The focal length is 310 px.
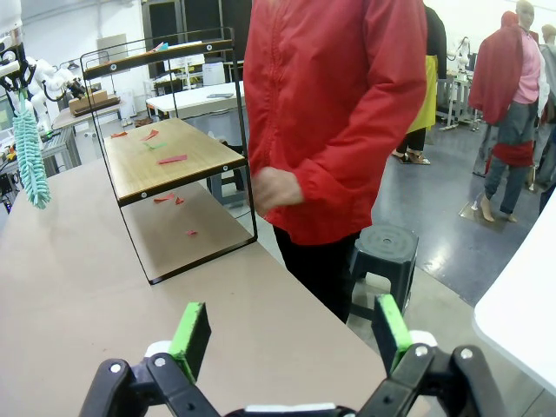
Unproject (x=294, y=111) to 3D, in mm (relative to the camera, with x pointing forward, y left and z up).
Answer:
(569, -30, 198)

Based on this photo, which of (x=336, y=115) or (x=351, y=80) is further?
(x=336, y=115)

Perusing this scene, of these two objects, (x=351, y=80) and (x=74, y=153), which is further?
(x=74, y=153)

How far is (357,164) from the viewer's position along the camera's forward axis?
0.494 m

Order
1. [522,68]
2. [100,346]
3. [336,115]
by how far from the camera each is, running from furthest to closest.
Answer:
[522,68], [336,115], [100,346]

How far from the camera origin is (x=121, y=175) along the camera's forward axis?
46.4 cm

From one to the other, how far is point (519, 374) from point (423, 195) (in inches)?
67.34

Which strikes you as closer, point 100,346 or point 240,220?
point 100,346

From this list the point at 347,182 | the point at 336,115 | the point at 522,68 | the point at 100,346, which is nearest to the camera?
the point at 100,346

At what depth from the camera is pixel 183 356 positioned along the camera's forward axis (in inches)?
3.95

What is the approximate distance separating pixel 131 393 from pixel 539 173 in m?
3.482

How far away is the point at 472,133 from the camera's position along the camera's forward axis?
3.869 metres

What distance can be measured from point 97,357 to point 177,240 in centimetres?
28.2

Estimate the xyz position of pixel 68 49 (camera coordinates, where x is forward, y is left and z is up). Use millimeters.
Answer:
(4155, 3793, 3023)

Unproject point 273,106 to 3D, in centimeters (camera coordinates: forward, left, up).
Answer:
(63.0, 1.0, 23.1)

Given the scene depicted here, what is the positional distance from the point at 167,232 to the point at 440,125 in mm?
4675

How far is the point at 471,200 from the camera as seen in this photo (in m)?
2.282

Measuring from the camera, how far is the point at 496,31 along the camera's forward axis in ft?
4.671

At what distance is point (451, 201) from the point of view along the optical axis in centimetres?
229.3

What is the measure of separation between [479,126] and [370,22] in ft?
16.270

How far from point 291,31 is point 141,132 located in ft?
1.376

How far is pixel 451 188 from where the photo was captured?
2.479m

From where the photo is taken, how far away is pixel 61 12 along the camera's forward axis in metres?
3.676
